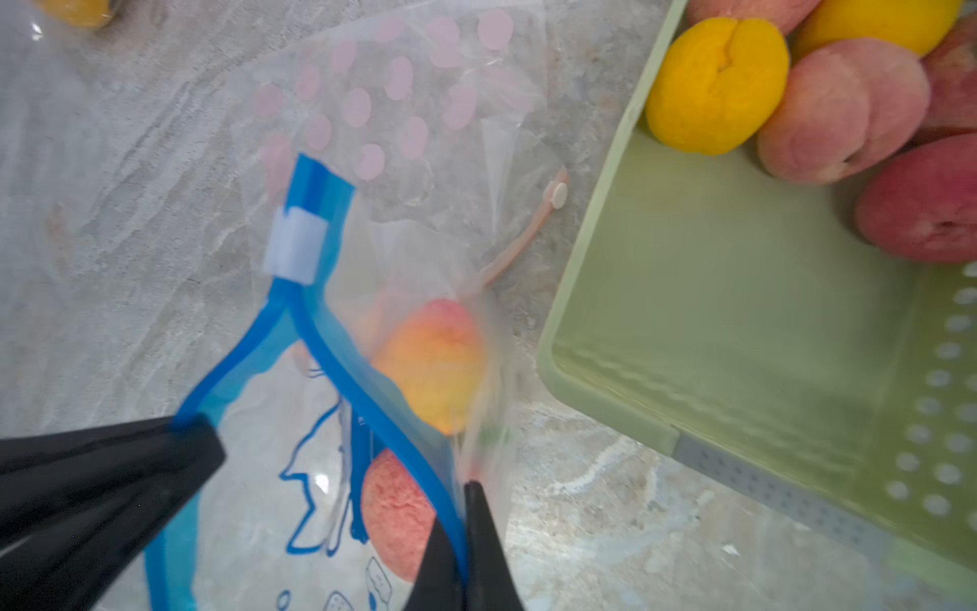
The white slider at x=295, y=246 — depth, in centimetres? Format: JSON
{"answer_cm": 8.3}
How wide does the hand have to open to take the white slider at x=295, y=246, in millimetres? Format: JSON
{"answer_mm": 12}
